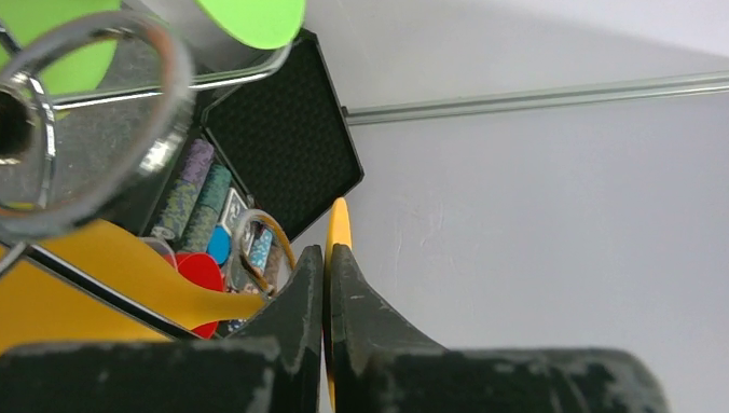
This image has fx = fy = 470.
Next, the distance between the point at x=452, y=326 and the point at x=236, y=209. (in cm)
45.8 cm.

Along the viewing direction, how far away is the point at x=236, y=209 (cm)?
66.9 cm.

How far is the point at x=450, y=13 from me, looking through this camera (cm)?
64.1 cm.

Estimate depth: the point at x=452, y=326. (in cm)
87.6 cm.

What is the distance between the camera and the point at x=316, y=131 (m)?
0.752 m.

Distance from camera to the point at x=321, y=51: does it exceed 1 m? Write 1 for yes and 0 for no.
0

